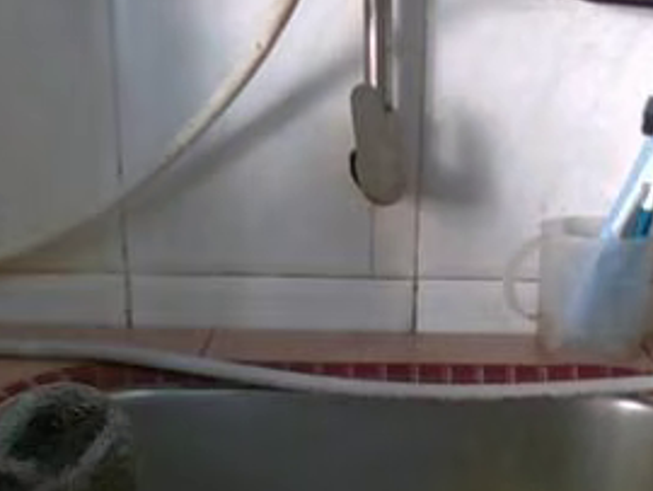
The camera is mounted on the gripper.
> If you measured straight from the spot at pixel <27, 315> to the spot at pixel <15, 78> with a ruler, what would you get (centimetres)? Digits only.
15.2
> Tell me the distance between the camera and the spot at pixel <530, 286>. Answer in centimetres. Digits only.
64.4
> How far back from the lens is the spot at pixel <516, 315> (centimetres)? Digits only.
64.8
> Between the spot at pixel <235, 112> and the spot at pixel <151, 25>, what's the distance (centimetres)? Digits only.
7.2
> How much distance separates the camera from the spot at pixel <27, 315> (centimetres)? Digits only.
65.7
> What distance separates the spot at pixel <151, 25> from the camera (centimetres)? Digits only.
62.3
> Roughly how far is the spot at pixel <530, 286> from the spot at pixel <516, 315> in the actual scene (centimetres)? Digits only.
2.2
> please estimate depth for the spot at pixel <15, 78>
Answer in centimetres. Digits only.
63.0
